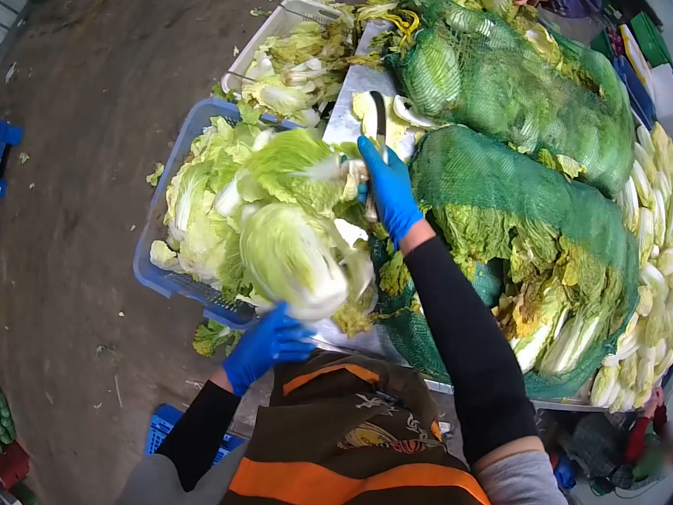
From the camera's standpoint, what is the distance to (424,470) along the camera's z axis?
0.191m

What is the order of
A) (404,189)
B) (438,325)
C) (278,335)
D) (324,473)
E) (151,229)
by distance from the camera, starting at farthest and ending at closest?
(151,229)
(278,335)
(404,189)
(438,325)
(324,473)

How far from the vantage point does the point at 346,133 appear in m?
0.562

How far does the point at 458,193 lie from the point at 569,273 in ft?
0.915

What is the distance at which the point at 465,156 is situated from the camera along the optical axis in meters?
0.450

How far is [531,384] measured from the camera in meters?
0.466

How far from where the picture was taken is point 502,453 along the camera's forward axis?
0.199 metres

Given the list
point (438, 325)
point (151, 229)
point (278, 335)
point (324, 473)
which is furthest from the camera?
point (151, 229)

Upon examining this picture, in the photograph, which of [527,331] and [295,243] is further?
[527,331]

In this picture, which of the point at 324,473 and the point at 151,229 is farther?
the point at 151,229

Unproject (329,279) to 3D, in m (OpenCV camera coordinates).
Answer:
(-0.010, 0.039, 0.428)

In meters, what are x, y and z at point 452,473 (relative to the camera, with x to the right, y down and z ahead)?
(0.104, 0.182, 0.184)

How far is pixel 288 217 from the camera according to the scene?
484 millimetres

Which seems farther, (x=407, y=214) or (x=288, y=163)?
(x=288, y=163)

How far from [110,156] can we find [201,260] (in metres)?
1.077

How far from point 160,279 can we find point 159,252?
8.6cm

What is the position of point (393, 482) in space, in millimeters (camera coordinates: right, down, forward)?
(50, 173, 174)

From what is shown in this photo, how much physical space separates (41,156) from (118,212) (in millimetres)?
801

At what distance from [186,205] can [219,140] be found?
237mm

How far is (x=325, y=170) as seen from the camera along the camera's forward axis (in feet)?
1.443

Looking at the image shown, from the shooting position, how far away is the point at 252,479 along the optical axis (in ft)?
0.573

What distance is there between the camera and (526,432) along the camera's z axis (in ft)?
0.677

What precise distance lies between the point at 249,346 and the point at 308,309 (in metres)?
0.102
